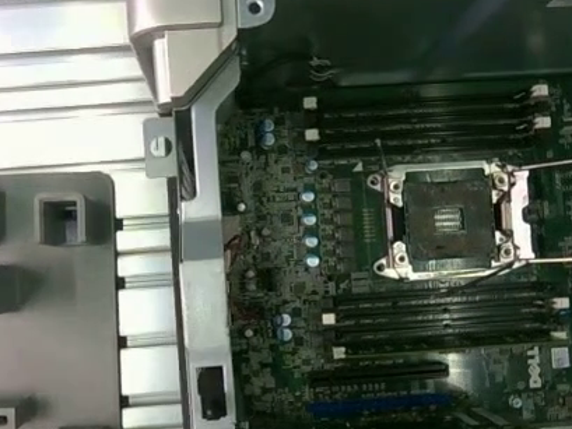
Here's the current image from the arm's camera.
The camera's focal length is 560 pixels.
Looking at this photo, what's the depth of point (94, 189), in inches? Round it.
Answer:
14 in
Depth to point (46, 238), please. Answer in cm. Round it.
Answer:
32 cm
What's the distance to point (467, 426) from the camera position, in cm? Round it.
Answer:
30 cm
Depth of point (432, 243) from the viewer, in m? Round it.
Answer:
0.37 m
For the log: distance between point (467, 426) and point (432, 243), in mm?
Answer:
116 mm
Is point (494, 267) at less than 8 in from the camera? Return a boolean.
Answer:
False
